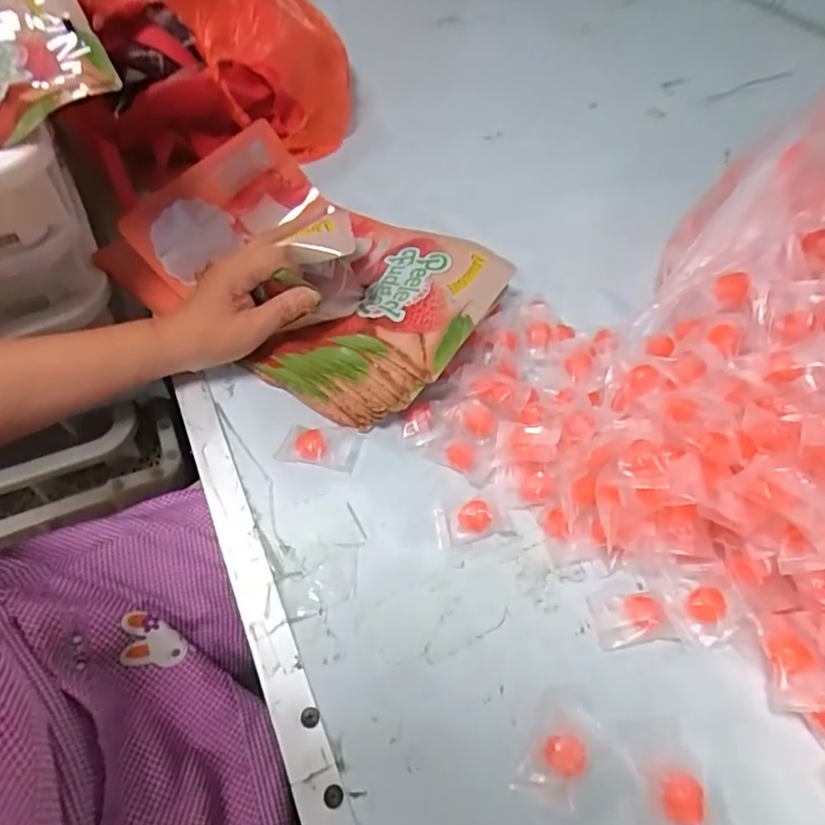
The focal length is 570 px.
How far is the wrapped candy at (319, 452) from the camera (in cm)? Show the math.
Endpoints: (284, 439), (358, 452)
Real size ~ 5.5 cm
Size in the image = sqrt((358 - 284)**2 + (452 - 439)**2) = 75 px
Distance = focal length * real size / size in the image = 570 * 5.5 / 75 = 41.8 cm
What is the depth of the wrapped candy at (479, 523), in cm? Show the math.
Endpoints: (435, 528), (507, 514)
Real size ~ 4.8 cm
Size in the image = sqrt((507 - 435)**2 + (528 - 514)**2) = 73 px
Distance = focal length * real size / size in the image = 570 * 4.8 / 73 = 37.5 cm
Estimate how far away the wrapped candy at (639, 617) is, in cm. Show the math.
Endpoints: (594, 625), (666, 614)
Real size ~ 4.4 cm
Size in the image = sqrt((666 - 594)**2 + (625 - 614)**2) = 73 px
Distance = focal length * real size / size in the image = 570 * 4.4 / 73 = 34.4 cm
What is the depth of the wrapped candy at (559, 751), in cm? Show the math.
Endpoints: (577, 692), (538, 804)
Real size ~ 6.3 cm
Size in the image = sqrt((577 - 538)**2 + (804 - 692)**2) = 119 px
Distance = focal length * real size / size in the image = 570 * 6.3 / 119 = 30.2 cm
